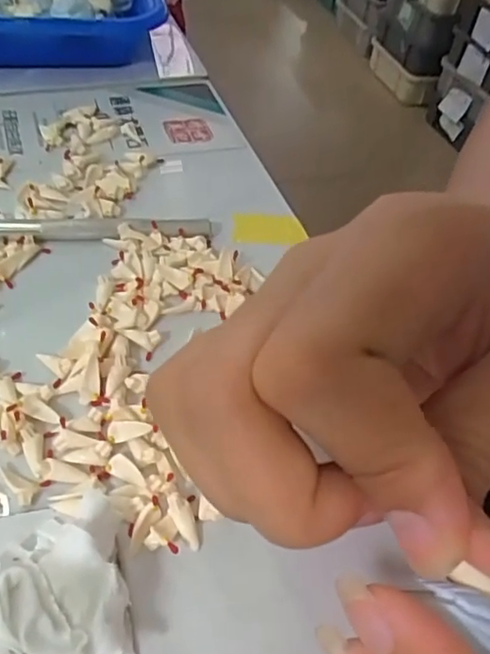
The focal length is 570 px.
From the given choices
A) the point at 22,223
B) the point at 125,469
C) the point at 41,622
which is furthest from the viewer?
the point at 22,223

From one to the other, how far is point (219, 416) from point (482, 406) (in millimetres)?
56

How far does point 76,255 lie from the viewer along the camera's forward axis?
23.6cm

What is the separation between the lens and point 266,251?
0.251m

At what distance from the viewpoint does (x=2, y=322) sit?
8.03 inches

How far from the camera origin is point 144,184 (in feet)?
0.912

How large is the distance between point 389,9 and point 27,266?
220.1cm

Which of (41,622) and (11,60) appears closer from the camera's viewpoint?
(41,622)

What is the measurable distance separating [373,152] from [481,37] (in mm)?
411

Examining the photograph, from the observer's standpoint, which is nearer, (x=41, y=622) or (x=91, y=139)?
(x=41, y=622)

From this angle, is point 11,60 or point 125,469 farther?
point 11,60

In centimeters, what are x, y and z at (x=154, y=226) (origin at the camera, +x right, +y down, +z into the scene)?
(-3.9, -4.0, 24.3)

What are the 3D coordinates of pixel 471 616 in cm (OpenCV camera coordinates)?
(3.8, 4.9, 9.6)

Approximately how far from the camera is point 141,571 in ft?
0.476

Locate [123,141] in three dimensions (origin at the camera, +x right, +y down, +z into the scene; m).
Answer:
(-0.063, -0.090, 0.300)

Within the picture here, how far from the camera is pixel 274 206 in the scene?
0.276m

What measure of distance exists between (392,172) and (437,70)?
0.979 ft

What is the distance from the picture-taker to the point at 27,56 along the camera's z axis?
0.330 meters

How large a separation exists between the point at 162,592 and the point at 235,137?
23.9 centimetres

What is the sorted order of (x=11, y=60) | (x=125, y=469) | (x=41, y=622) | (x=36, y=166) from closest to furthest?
(x=41, y=622) < (x=125, y=469) < (x=36, y=166) < (x=11, y=60)

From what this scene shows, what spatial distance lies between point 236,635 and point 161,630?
19 millimetres

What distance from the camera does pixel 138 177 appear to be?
27.6cm

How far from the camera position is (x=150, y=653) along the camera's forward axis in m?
0.131
